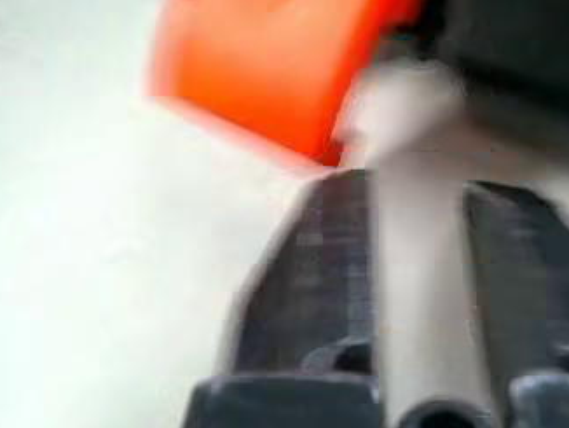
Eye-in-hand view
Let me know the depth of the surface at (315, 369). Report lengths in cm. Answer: 6.4 centimetres
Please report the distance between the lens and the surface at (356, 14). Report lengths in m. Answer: 0.084 metres
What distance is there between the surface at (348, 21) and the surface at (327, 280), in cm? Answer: 3.3 centimetres
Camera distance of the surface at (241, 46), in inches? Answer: 3.4 inches
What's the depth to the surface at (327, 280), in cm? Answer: 7.2 centimetres
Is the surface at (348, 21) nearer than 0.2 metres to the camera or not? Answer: yes
